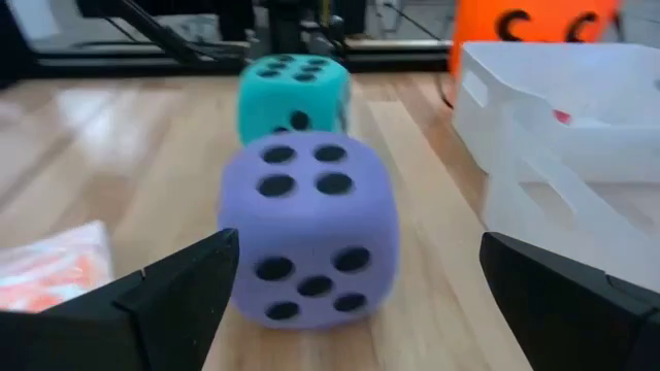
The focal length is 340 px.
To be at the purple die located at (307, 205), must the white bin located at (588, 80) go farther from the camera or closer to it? closer
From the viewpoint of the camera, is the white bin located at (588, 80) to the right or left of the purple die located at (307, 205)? right
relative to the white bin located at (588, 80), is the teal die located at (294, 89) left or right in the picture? left
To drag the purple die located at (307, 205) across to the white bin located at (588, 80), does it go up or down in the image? up
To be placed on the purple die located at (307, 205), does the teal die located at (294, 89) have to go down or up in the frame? down
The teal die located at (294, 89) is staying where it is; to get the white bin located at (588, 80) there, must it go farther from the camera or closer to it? closer
